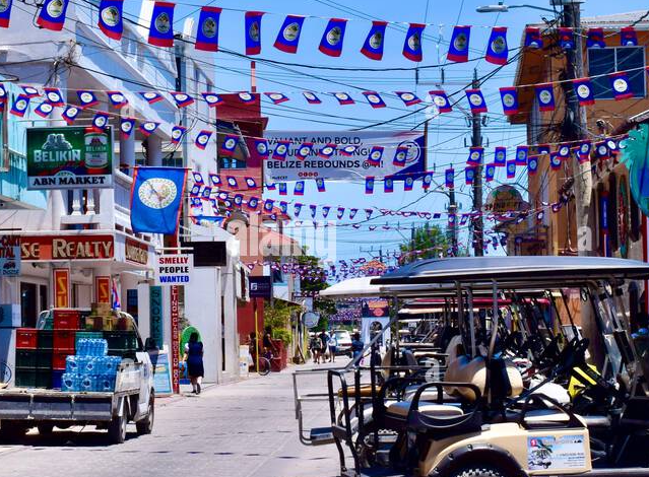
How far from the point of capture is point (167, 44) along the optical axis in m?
14.5

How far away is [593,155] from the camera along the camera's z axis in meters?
27.3

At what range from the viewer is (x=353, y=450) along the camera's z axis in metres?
12.1

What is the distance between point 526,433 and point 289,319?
65.9 m

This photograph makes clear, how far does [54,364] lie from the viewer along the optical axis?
74.2ft

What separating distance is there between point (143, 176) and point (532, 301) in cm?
1708

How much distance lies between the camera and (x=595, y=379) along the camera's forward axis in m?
12.9

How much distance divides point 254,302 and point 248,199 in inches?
992

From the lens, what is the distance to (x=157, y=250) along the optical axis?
39041mm

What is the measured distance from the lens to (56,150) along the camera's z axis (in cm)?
2545

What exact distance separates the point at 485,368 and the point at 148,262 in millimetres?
26284

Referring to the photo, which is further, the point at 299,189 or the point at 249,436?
the point at 299,189

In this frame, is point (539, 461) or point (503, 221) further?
point (503, 221)

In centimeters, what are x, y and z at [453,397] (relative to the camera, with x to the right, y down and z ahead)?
(125, 154, 1341)

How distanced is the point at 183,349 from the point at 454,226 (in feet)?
41.0

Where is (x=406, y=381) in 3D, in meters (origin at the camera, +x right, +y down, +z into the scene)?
(0.98, 1.70, 16.55)

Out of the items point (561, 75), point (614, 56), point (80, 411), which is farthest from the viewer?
point (614, 56)

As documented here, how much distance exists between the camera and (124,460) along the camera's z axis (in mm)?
19990

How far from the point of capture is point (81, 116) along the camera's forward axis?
1051 inches

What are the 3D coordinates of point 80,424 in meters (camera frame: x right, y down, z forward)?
(-4.05, 3.09, 22.84)

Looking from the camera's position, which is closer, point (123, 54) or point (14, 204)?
point (14, 204)

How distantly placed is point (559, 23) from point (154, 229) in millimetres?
11165

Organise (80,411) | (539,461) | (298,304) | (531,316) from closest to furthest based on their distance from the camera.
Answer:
(539,461), (531,316), (80,411), (298,304)
